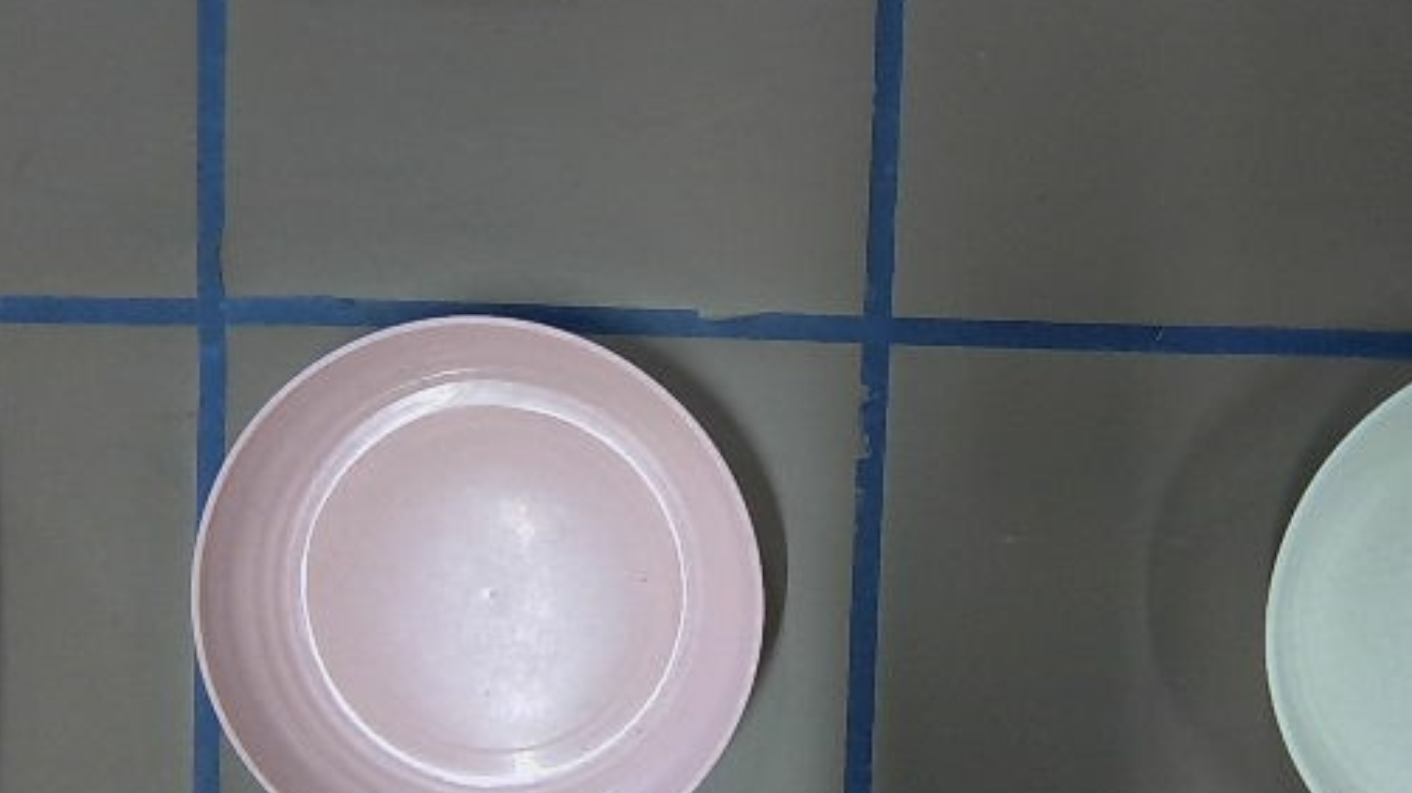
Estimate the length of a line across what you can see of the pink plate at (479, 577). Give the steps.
Actual size ~ 20.1 cm
Opposite edges: (195, 600), (760, 600)
Size in pixels = 760 - 195 = 565 px
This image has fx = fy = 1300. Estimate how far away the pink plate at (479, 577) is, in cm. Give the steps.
Distance = focal length * actual size / size in pixels = 1300 * 20.1 / 565 = 46.2 cm
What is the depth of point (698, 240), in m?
0.476
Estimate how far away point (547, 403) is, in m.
0.476
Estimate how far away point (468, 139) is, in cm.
47.5
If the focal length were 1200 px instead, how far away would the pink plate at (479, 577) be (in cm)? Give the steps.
Distance = focal length * actual size / size in pixels = 1200 * 20.1 / 565 = 42.7 cm
